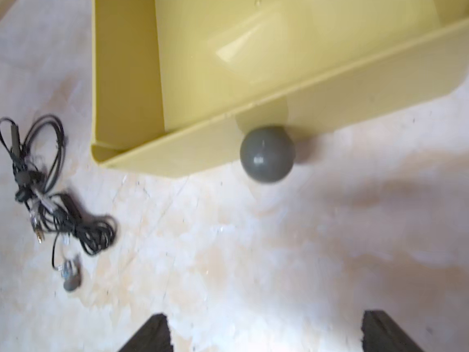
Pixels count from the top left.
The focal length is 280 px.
- Towing the pulled-out mustard plastic bottom tier seen at x=132, y=62 and the round grey knob seen at x=267, y=153 away from the lens together, is the round grey knob seen at x=267, y=153 the trailing one?
- Yes
- Suppose a lens blur is added that grows stronger with distance from the camera. Which of the round grey knob seen at x=267, y=153 or the pulled-out mustard plastic bottom tier seen at x=132, y=62 would be more blurred?
- The pulled-out mustard plastic bottom tier
- To shift a digital zoom from framing the round grey knob seen at x=267, y=153 to framing the pulled-out mustard plastic bottom tier seen at x=132, y=62, which horizontal direction must the view pan in the image, left or right?
- Left
